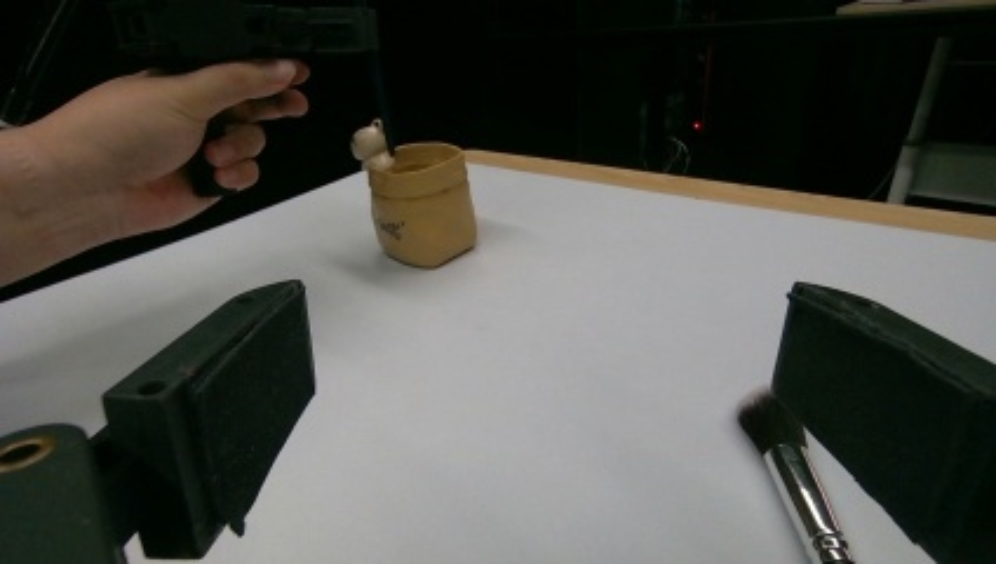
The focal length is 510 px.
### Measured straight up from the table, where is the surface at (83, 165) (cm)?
It's 12.6 cm up.

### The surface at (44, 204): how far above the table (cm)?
It's 11.2 cm up.

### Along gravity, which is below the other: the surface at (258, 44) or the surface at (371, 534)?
The surface at (371, 534) is lower.

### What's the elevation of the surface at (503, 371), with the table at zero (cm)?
It's 0.0 cm up.

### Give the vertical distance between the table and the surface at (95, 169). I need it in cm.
Its height is 12.3 cm.

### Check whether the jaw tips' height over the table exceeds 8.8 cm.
yes

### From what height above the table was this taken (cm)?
It's 17.2 cm up.

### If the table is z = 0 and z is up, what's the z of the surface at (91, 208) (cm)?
It's 10.3 cm up.

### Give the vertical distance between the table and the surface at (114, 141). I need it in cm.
Its height is 13.4 cm.

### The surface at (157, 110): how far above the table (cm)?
Its height is 14.4 cm.

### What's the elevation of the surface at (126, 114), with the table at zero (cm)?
It's 14.5 cm up.

